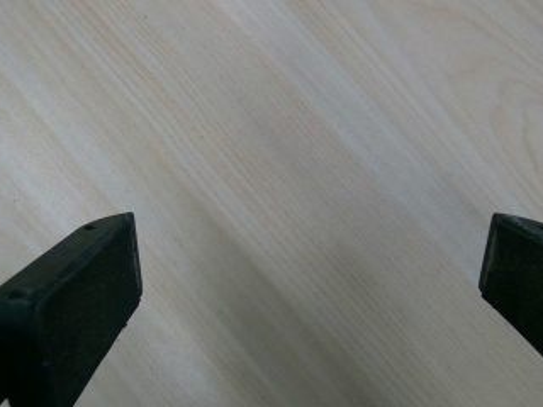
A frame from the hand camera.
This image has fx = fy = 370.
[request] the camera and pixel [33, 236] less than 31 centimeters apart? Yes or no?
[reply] yes
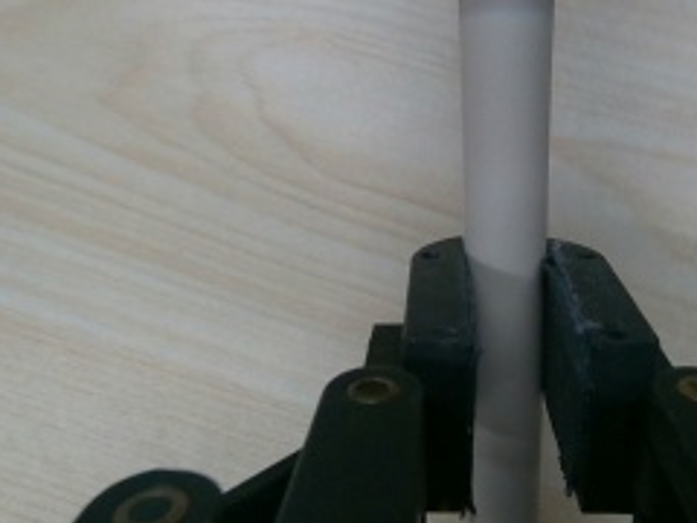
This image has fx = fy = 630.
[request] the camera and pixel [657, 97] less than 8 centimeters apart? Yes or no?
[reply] no
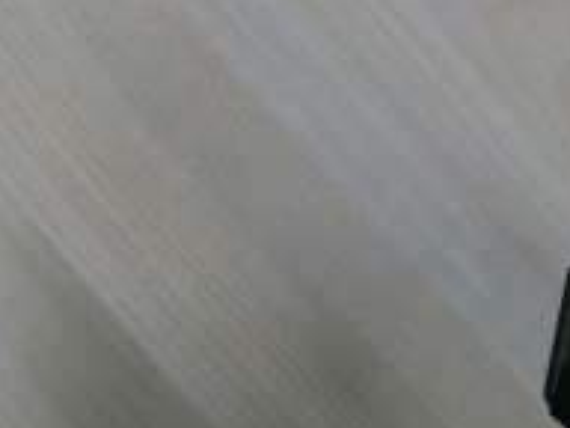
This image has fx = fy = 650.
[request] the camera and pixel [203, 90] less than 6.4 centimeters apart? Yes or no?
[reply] no
